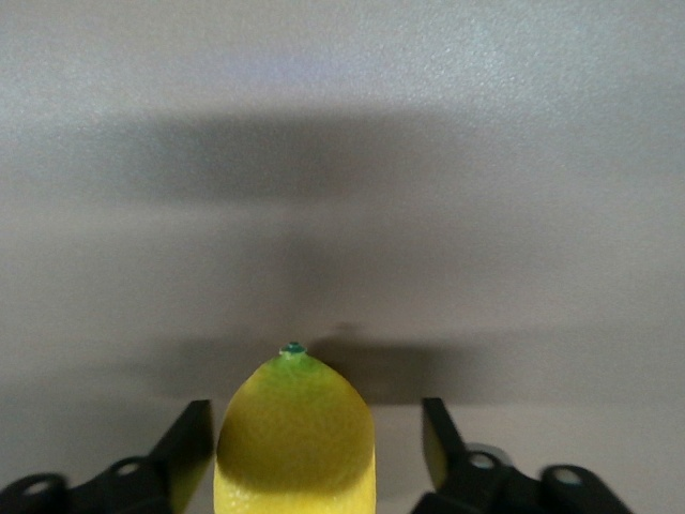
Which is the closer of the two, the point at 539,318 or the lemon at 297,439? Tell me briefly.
Should be the lemon at 297,439.

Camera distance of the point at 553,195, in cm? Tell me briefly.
13.9 cm.

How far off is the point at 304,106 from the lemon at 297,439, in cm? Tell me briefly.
About 10.8 cm, straight-line.

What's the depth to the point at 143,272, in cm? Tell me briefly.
It's roughly 16.2 cm from the lens.

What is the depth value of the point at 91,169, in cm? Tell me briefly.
About 15.0 cm.

